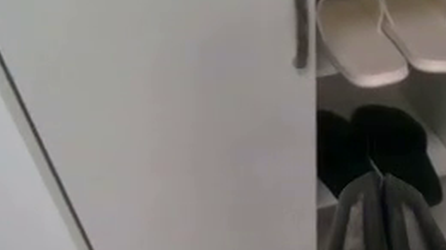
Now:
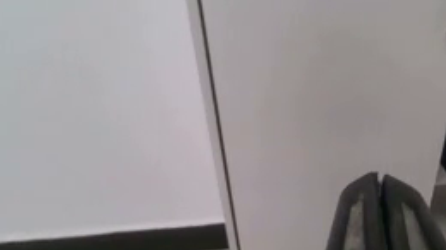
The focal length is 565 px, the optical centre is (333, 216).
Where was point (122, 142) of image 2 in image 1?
out of view
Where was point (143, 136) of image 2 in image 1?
[0, 201]
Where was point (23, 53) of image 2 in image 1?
out of view
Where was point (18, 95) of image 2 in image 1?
out of view
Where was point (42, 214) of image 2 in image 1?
out of view
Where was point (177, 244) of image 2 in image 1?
out of view
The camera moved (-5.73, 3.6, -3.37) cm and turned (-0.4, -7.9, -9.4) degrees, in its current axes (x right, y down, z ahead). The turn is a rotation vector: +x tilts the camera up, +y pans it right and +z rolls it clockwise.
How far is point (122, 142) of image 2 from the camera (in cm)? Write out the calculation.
In image 1: out of view, so can't triangulate
Depth by eye ≈ 100.1 cm
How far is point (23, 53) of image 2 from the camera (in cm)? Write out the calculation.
In image 1: out of view, so can't triangulate
Depth by eye ≈ 85.4 cm
